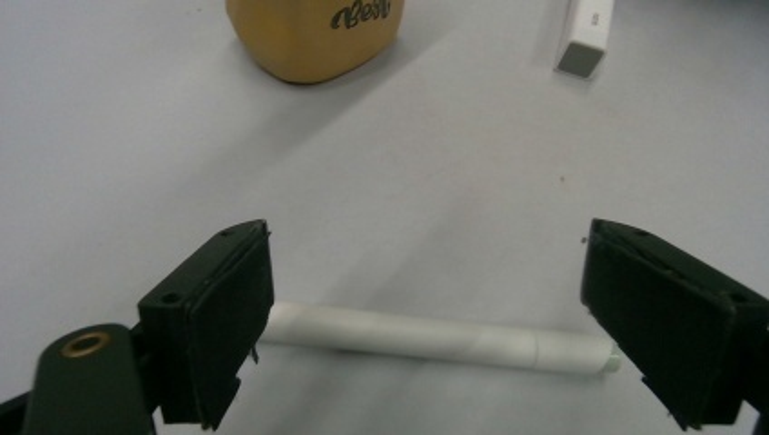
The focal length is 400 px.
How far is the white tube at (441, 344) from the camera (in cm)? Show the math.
Physical size: about 1.2 cm
Endpoints: (440, 359), (444, 322)
Apparent size = sqrt((444 - 440)^2 + (359 - 322)^2) = 37 px
Distance = focal length * physical size / apparent size = 400 * 1.2 / 37 = 13.0 cm
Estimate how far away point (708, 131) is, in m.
0.194
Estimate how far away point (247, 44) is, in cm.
17.6
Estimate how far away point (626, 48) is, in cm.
22.3
